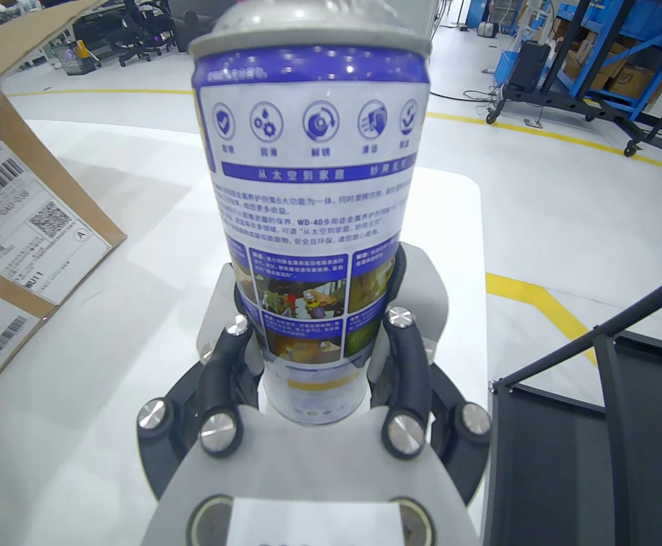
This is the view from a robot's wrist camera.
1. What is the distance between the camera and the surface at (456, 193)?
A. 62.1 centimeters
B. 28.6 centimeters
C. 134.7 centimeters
B
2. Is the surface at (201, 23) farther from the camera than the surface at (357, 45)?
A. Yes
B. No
A
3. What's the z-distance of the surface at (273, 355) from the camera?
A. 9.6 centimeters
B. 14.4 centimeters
A
